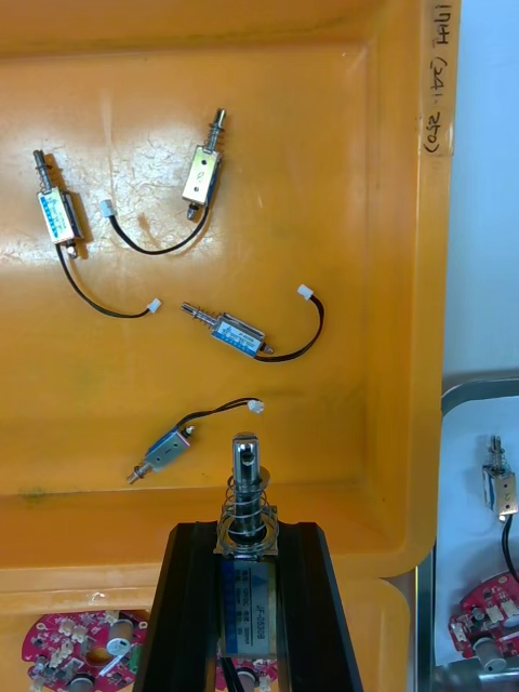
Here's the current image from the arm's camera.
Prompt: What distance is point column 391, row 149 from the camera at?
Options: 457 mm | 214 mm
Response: 214 mm

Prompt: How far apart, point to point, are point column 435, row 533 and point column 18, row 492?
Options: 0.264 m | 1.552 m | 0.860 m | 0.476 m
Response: 0.264 m

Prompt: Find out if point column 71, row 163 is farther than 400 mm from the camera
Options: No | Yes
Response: No

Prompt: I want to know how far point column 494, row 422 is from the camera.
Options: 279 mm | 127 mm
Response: 279 mm

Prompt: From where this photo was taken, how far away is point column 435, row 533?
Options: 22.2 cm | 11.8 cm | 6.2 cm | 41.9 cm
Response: 22.2 cm

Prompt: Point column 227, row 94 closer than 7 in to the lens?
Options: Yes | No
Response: No

